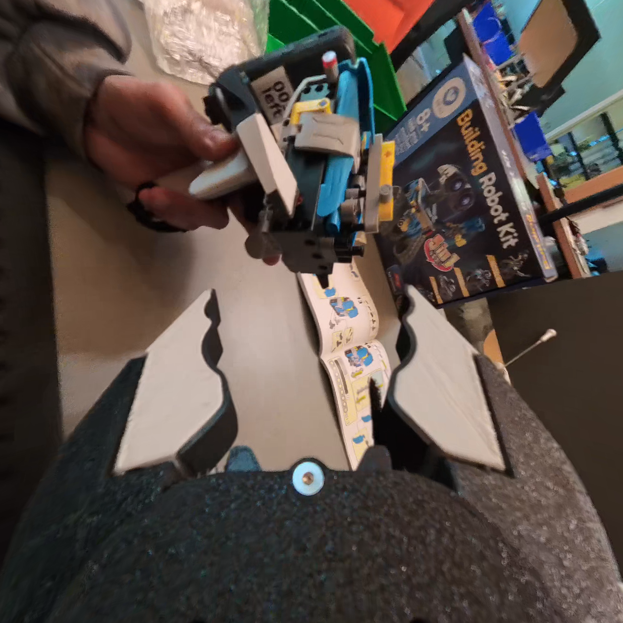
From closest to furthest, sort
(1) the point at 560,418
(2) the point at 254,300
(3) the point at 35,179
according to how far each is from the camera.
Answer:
(3) the point at 35,179 < (2) the point at 254,300 < (1) the point at 560,418

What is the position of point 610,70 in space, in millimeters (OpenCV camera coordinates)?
(2881, -2321, 2521)

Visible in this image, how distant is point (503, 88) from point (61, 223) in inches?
93.82

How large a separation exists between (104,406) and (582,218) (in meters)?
3.939

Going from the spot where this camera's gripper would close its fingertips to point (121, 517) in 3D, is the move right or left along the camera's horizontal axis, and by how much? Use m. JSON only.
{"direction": "left", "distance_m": 0.035}

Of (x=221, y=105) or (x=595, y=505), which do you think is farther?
(x=595, y=505)

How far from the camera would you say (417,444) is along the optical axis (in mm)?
65

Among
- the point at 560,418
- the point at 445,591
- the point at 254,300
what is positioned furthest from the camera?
the point at 560,418

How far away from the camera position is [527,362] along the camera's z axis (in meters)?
0.386

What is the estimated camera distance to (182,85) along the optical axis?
32.7 cm

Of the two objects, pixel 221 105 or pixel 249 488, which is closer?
pixel 249 488

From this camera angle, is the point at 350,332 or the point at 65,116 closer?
the point at 65,116

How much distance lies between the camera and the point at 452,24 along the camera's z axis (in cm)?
304.2

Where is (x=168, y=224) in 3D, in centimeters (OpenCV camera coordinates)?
(-12.0, -7.3, 21.9)

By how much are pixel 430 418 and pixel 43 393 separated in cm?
24.2

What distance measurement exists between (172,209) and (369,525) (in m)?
0.219

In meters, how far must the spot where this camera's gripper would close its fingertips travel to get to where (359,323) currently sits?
0.256

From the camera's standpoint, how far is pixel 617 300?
35.2 cm

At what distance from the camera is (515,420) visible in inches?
2.61

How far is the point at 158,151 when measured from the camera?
0.194 meters

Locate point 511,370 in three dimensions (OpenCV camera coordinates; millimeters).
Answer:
(301, 89, 393)

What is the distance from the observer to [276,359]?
0.313 metres

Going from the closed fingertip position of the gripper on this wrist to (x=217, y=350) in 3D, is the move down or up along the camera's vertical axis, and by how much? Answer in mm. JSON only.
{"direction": "down", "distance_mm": 31}

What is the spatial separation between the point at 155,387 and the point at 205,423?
22mm

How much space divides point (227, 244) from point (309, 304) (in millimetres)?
128

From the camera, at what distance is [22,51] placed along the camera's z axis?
162 millimetres

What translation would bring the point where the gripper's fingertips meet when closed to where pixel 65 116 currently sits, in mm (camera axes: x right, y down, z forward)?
(-167, -118, 27)
